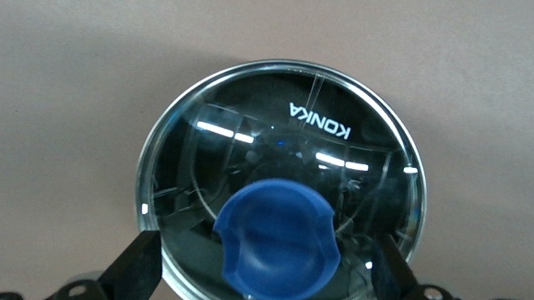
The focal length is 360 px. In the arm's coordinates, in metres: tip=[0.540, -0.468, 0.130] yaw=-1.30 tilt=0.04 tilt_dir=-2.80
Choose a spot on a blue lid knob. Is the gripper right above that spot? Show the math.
Blue lid knob: at (278, 241)
Spot straight below the gripper: (267, 252)
Error right in the picture ≈ 0.005 m
Error up in the picture ≈ 0.005 m
Picture right, in the arm's axes = (cos(yaw), sin(yaw)) = (cos(-1.30), sin(-1.30)) = (0.267, -0.964)
Picture up, in the arm's axes = (-sin(yaw), cos(yaw)) = (0.964, 0.267)
Move = error right * picture right + error up * picture up = 0.005 * (0.267, -0.964) + 0.005 * (0.964, 0.267) = (0.006, -0.003) m
Target = tip + move = (0.540, -0.468) + (0.006, -0.003) = (0.546, -0.471) m
Distance to move = sqrt(0.006^2 + (-0.003)^2) = 0.007 m
Lined up (within 0.02 m)? 0.007 < 0.02, so yes
